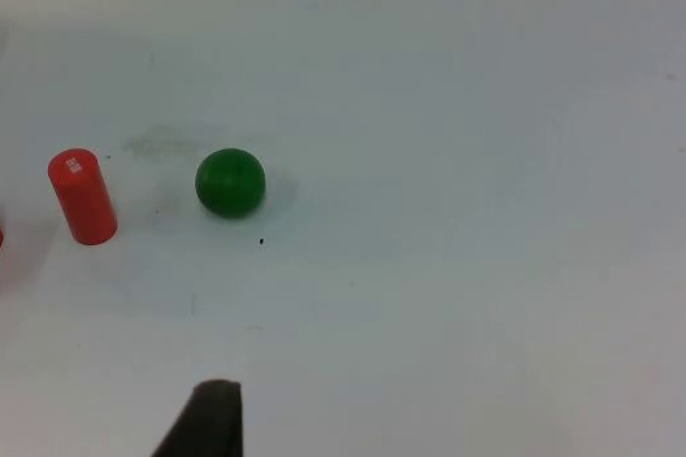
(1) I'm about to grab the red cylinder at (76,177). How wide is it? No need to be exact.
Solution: 3 centimetres
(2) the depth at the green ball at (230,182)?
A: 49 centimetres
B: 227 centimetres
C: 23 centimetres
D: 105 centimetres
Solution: A
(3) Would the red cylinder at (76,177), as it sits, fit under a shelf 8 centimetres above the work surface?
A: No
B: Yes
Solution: B
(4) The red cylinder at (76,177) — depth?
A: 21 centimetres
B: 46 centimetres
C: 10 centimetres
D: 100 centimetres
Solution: B
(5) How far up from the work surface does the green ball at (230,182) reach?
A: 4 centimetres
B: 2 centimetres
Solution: A
